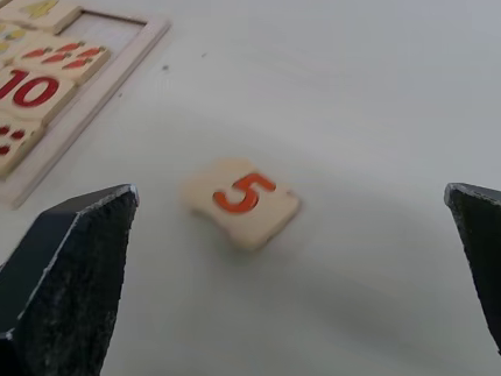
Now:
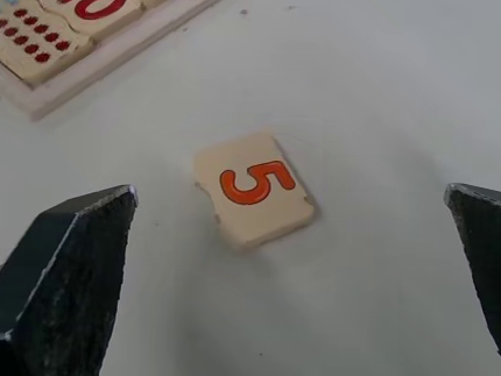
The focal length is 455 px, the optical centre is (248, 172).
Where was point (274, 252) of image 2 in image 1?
[282, 242]
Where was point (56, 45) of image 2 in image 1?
[11, 136]
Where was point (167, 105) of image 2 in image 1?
[136, 158]
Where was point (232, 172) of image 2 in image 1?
[221, 192]
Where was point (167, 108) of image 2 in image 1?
[137, 161]
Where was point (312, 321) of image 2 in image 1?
[336, 282]
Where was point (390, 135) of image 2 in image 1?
[327, 128]
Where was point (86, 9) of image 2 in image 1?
[25, 99]
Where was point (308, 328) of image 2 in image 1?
[335, 288]
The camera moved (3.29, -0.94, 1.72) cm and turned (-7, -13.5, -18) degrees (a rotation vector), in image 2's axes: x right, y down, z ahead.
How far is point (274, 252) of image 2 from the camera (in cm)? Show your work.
In image 1: (282, 242)
Lens distortion: small
With the camera's turn undone = (282, 242) rotated by (7, 13.5, 18) degrees = (375, 213)
Disparity in x = 375 - 274 = 101 px
Pixels from centre = 375 - 248 = 127 px
Depth = (focal length · move right - pixels from centre · move ahead) / disparity = (455 · 3.29 - 127 · 1.72) / 101 = (1496.95 - 218.44) / 101 = 1278.51 / 101 = 12.7 cm
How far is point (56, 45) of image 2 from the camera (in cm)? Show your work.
In image 1: (11, 136)
Lens distortion: small
With the camera's turn undone = (11, 136) rotated by (7, 13.5, 18) degrees = (158, 33)
Disparity in x = 158 - 56 = 102 px
Pixels from centre = 158 - 248 = -90 px
Depth = (focal length · move right - pixels from centre · move ahead) / disparity = (455 · 3.29 - (-90) · 1.72) / 102 = (1496.95 - (-154.8)) / 102 = 1651.75 / 102 = 16.2 cm
